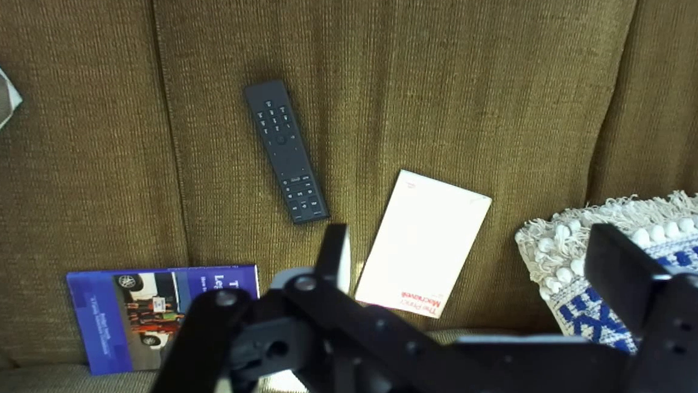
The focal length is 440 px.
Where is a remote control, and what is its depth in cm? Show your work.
Position in the image: (286, 152)
Opposite edges: (261, 82), (311, 222)
Size in pixels = √((311 - 261)² + (222 - 82)²) = 149 px
Real size ≈ 17.4 cm
Depth = focal length · real size / size in pixels = 440 · 17.4 / 149 = 51.4 cm
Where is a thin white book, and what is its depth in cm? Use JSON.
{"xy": [423, 242], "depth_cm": 58.1}
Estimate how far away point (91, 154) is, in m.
0.516
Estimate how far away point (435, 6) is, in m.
0.478
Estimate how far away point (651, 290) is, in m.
0.125
